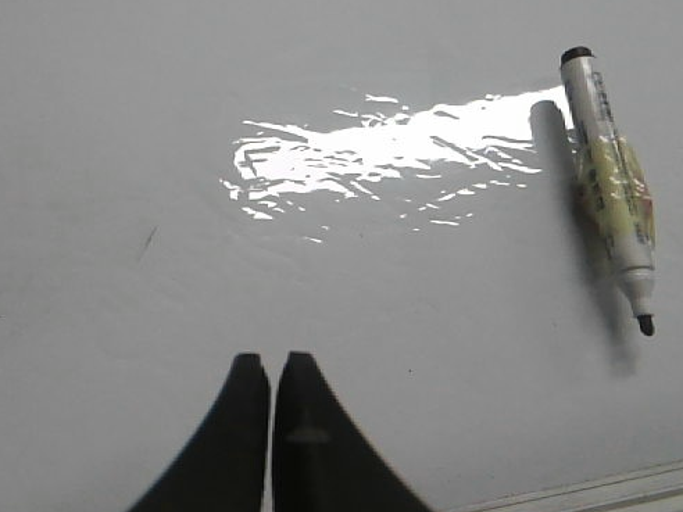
The depth of the marker is 27.0 cm.
The object referred to as the marker is roughly 10.9 cm long.
